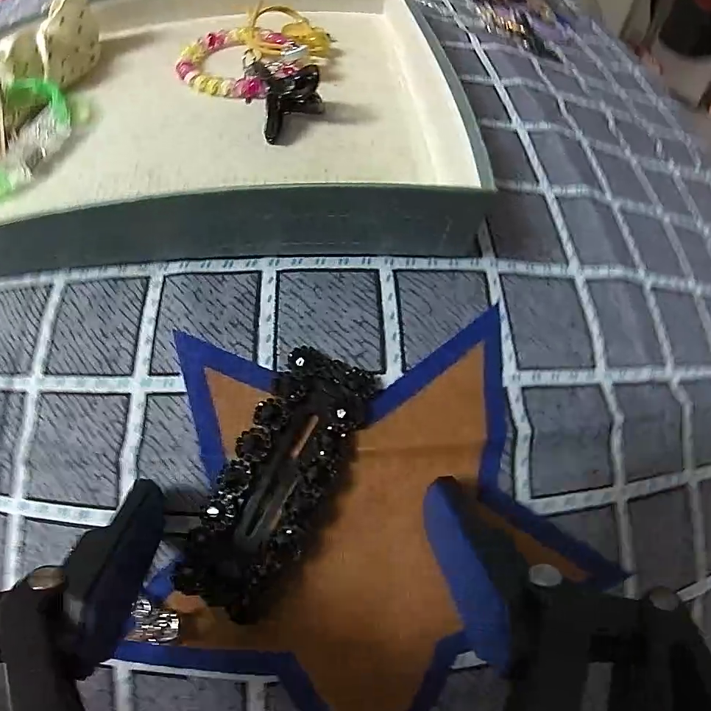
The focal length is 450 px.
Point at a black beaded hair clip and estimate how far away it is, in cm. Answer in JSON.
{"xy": [269, 498], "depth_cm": 11.9}
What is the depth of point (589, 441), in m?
0.12
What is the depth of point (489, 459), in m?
0.12
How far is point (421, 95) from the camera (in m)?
0.18
